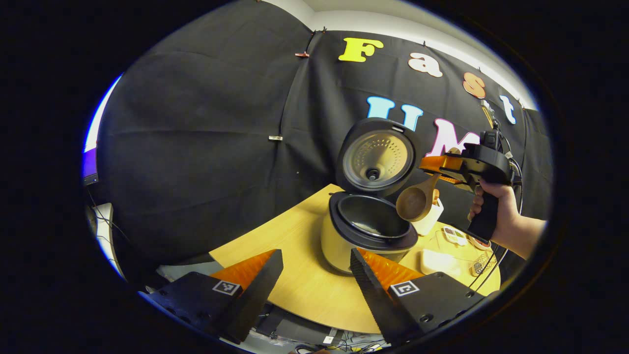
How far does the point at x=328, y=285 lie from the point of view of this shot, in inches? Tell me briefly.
It's roughly 11.4 inches from the lens.
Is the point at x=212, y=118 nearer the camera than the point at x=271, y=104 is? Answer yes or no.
yes
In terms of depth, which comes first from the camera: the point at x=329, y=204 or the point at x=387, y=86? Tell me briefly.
The point at x=329, y=204 is closer to the camera.
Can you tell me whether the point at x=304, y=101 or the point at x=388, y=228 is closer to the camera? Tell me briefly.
The point at x=388, y=228 is the nearer one.
